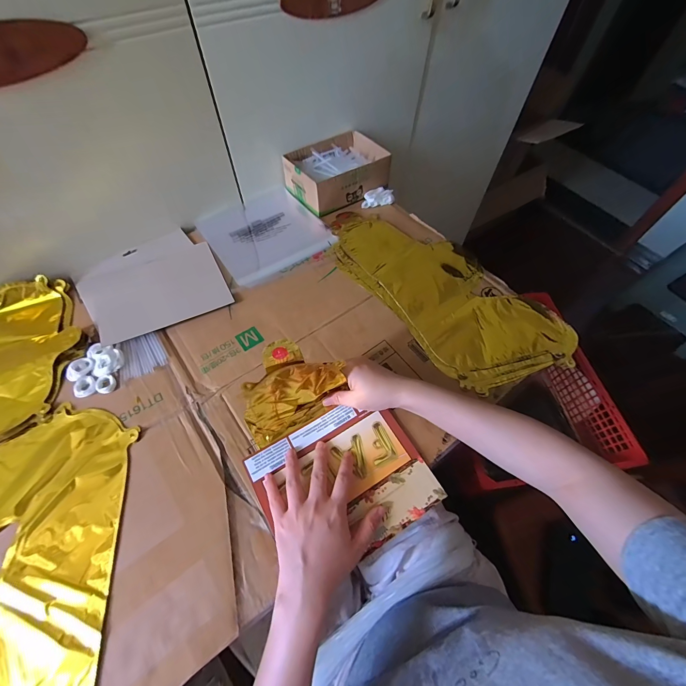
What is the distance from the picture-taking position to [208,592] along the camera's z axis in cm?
32.8

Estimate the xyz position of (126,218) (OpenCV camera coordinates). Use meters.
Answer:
(-0.397, -0.228, 0.588)

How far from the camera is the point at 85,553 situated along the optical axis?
340 mm

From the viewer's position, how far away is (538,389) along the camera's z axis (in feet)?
2.226

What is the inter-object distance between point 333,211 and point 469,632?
655 millimetres

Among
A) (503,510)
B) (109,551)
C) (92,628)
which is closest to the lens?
(92,628)

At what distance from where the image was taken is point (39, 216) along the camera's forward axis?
0.507 metres

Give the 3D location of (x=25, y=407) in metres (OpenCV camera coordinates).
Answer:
(-0.413, 0.083, 0.417)

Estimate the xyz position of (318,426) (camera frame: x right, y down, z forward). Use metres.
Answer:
(-0.033, 0.109, 0.421)

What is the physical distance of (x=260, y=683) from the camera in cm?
27.4

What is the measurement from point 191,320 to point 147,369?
0.095 m

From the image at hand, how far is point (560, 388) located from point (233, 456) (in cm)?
85.1

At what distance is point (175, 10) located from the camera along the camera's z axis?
1.674 ft

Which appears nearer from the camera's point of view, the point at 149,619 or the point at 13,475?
the point at 149,619

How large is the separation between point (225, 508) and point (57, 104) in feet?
2.131

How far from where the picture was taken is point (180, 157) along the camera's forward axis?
0.611 metres

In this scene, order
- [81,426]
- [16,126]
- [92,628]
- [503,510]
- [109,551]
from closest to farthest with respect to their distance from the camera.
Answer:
[92,628] < [109,551] < [81,426] < [16,126] < [503,510]

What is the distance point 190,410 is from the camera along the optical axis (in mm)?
424

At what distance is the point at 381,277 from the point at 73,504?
507 millimetres

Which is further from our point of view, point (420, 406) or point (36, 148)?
point (36, 148)

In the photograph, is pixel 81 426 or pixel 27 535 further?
pixel 81 426

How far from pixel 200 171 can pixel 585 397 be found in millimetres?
1015

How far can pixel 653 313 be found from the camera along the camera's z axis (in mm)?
1626
